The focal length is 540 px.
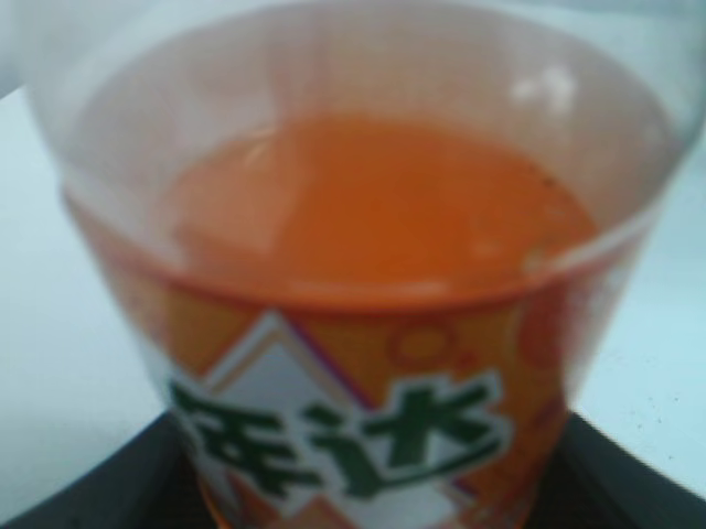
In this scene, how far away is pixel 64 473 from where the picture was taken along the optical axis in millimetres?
196

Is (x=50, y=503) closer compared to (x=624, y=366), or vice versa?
(x=50, y=503)

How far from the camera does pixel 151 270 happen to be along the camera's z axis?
270mm

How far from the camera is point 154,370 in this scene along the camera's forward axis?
239mm

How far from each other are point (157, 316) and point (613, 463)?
0.216 metres

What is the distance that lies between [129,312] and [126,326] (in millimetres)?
12

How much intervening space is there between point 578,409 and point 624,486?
0.155 m

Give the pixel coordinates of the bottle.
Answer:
(375, 220)

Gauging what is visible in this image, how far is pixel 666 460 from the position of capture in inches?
7.88

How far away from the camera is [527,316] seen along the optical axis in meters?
0.250

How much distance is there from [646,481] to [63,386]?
0.217 metres

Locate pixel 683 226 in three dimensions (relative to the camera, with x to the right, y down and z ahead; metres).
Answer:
(0.180, -0.011, 0.299)

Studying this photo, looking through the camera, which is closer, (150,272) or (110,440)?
(110,440)

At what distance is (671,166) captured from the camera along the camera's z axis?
0.332 meters

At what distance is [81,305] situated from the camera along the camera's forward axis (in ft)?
0.837

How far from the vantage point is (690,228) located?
298 mm

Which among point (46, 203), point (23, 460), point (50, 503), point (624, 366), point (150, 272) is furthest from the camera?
point (46, 203)

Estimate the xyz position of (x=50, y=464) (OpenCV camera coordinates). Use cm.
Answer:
(-11.0, 7.9, 19.8)
